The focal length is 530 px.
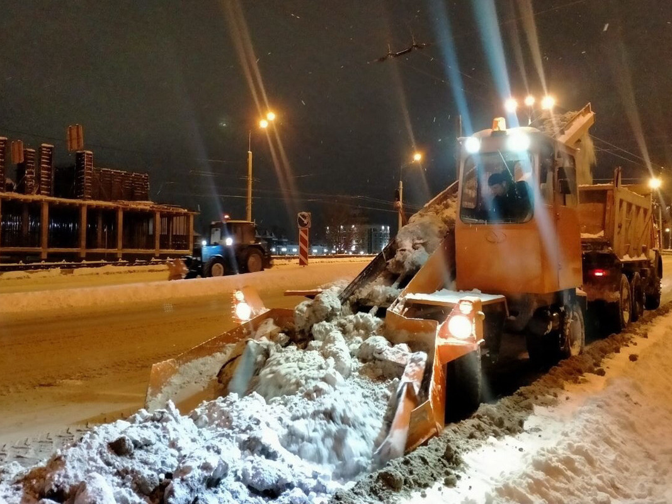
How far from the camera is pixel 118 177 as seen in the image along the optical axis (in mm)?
30625

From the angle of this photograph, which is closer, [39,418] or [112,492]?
[112,492]

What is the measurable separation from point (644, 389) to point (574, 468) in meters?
3.10

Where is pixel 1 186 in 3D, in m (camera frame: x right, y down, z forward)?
(-15.03, -2.93, 24.30)

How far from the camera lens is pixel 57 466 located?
2.97 metres

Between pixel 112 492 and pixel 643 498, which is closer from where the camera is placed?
pixel 112 492

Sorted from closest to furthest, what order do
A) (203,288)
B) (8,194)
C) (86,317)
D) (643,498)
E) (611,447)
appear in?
(643,498), (611,447), (86,317), (203,288), (8,194)

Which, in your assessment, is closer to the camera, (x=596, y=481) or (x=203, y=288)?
(x=596, y=481)

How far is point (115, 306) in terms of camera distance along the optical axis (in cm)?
1348

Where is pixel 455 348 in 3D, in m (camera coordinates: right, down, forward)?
(1.08, 0.87, 4.78)

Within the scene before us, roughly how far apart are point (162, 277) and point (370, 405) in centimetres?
1843

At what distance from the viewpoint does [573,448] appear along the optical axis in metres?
4.12

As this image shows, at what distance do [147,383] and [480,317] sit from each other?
14.2ft

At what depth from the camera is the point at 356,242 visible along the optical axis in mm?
65965

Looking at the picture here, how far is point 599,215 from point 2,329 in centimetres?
1148

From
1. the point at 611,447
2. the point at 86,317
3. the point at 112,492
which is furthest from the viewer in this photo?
the point at 86,317

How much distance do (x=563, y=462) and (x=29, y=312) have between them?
12.4 m

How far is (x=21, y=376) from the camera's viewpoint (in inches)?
284

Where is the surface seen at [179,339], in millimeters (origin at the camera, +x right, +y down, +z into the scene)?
(-2752, 1532, 9435)

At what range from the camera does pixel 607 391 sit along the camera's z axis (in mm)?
5790

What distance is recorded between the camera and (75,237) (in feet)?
91.3

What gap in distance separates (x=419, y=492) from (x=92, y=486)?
191 centimetres

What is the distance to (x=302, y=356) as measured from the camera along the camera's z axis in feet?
16.2
